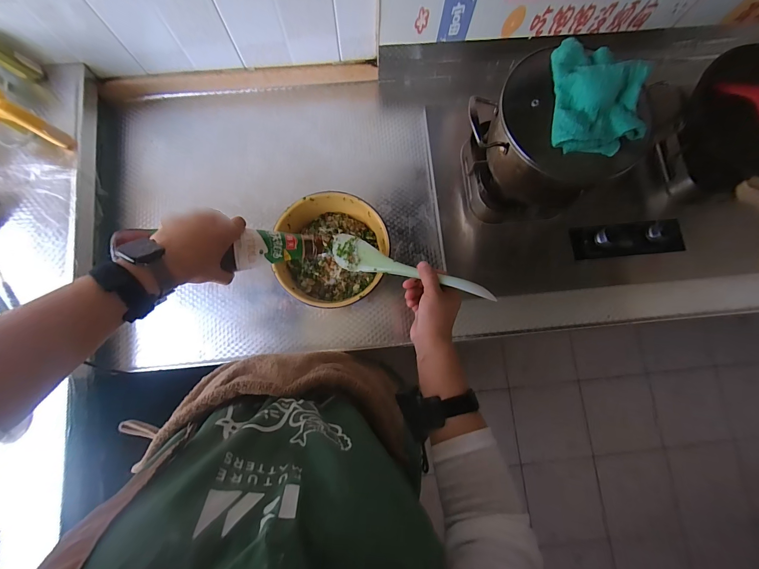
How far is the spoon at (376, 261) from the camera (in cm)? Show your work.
Edge pixels: (331, 246), (496, 301)
Real size across the view ≈ 26.9 cm
Size in the image = √((496 - 331)² + (301 - 246)²) = 174 px
Focal length ≈ 330 px
Distance = focal length · real size / size in the image = 330 · 26.9 / 174 = 51.0 cm
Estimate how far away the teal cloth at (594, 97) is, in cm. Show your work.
Edge pixels: (604, 46), (604, 156)
Real size across the view ≈ 14.9 cm
Size in the image = 156 - 46 = 110 px
Distance = focal length · real size / size in the image = 330 · 14.9 / 110 = 44.7 cm
